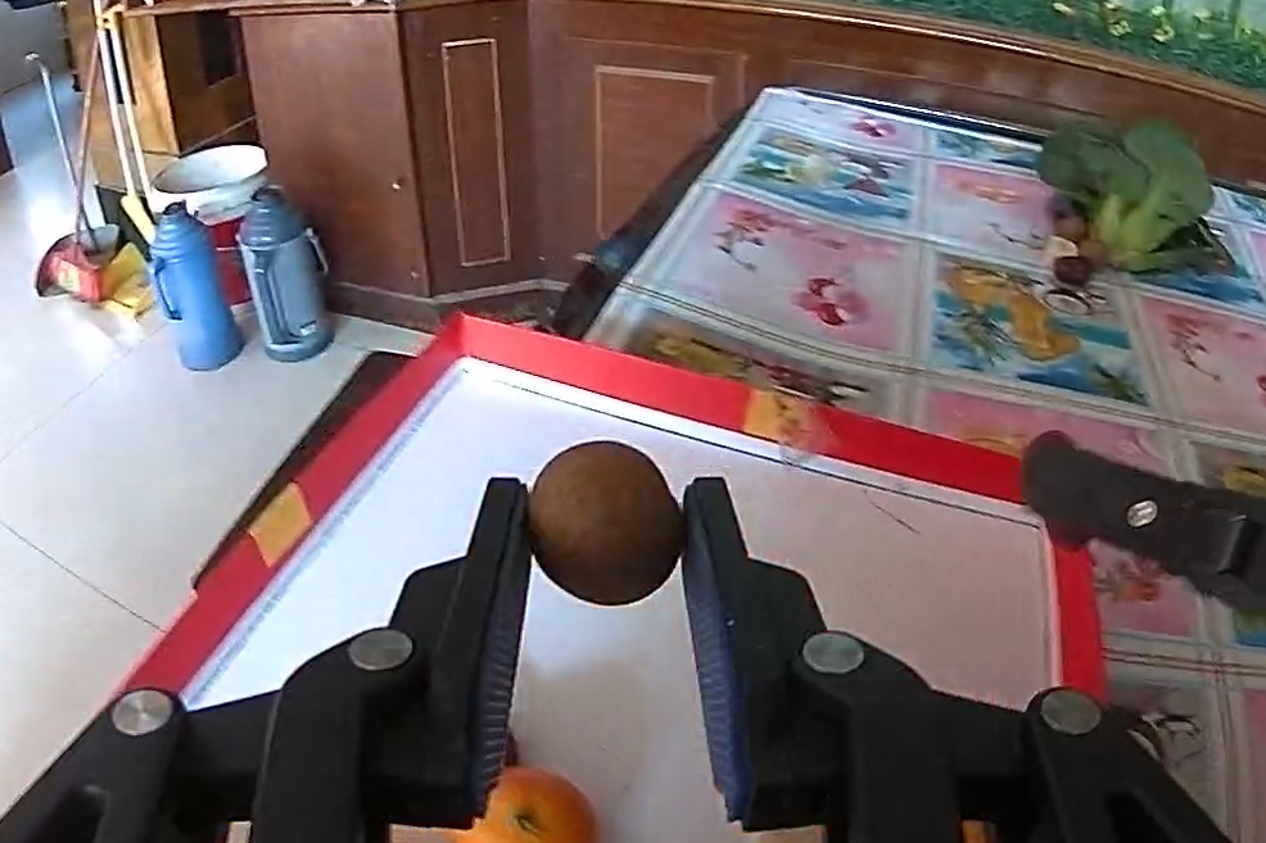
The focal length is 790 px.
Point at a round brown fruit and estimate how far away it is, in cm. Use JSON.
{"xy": [606, 522], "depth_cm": 10.2}
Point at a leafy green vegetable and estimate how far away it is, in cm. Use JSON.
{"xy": [1130, 186], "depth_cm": 41.5}
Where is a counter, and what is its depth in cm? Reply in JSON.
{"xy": [1188, 347], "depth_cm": 36.2}
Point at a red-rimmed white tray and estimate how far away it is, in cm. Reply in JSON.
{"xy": [1079, 590], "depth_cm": 21.4}
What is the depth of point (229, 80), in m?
1.816
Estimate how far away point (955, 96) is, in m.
1.180
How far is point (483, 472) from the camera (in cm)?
27.8
